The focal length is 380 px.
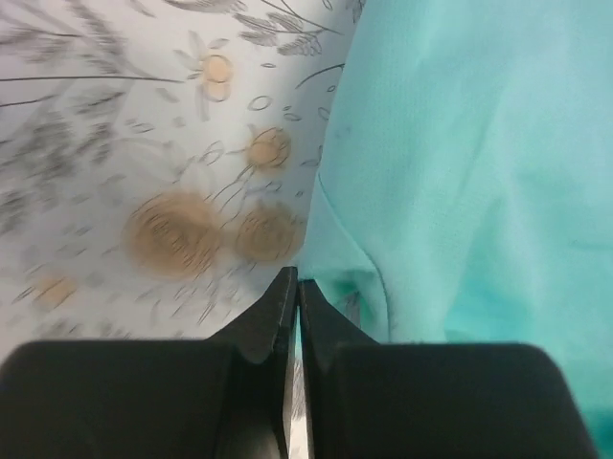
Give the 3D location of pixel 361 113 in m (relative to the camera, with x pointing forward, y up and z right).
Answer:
(0.154, 0.049, 0.026)

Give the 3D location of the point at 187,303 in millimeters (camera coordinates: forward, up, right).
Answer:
(171, -32, -51)

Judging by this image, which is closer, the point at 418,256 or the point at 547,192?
the point at 418,256

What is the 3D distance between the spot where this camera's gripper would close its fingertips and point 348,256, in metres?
0.023

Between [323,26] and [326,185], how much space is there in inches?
2.68

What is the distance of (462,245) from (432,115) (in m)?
0.069

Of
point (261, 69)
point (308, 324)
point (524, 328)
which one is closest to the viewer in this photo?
point (308, 324)

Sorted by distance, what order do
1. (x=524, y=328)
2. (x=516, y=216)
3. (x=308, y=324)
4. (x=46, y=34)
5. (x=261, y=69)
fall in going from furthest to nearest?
(x=524, y=328) > (x=516, y=216) > (x=261, y=69) > (x=46, y=34) > (x=308, y=324)

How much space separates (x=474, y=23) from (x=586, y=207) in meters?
0.127

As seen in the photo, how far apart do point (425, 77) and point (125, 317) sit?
6.56 inches

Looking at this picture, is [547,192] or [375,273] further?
[547,192]

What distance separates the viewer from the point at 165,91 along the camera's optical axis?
5.67 inches

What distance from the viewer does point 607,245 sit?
22.5cm

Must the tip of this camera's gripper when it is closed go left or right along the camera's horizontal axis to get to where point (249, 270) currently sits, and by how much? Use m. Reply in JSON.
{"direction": "left", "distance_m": 0.022}

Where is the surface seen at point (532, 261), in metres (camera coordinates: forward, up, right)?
(0.212, -0.016, 0.133)

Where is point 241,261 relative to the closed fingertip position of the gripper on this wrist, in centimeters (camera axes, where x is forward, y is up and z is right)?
(2.6, 0.5, -2.5)

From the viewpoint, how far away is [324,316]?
0.309 feet

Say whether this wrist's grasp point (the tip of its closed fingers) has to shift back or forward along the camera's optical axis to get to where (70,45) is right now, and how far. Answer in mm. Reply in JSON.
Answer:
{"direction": "back", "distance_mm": 20}

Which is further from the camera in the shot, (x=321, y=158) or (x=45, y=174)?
(x=321, y=158)

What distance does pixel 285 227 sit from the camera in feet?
0.583

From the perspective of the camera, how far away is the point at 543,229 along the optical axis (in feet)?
0.693

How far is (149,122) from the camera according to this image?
145 mm

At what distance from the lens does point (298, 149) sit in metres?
0.169

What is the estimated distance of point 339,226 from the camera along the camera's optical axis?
15.3 centimetres

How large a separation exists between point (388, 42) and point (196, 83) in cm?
7.8

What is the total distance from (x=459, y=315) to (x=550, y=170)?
9.3cm

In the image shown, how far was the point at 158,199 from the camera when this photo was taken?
0.154m
